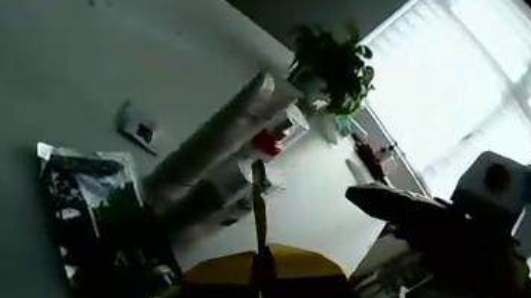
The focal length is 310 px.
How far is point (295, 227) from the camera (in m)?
0.52
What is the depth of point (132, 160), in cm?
32.2
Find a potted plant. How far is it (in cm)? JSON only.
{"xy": [331, 73], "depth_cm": 110.7}
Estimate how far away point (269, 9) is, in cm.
307.1
